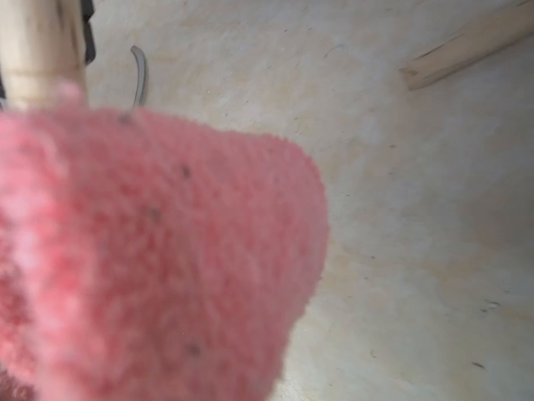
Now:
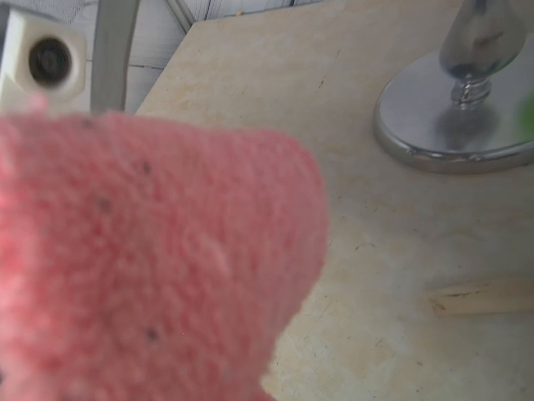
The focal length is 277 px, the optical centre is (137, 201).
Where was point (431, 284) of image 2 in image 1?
[404, 61]
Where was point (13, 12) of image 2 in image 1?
moved
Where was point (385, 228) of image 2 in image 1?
[354, 22]
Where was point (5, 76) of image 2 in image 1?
moved
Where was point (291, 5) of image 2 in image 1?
out of view
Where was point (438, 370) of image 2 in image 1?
[410, 145]
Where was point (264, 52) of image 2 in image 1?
out of view
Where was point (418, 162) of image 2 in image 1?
out of view
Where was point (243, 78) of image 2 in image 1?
out of view
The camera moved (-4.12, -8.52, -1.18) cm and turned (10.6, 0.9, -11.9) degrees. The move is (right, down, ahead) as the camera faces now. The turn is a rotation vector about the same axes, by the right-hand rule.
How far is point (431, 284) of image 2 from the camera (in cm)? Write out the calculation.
Match in image 1: (404, 61)
Lens distortion: small, but non-square pixels can throw off triangulation
Depth ≈ 25.0 cm
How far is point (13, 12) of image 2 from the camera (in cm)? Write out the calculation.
Match in image 1: it moved, so can't triangulate
Depth ≈ 11.4 cm
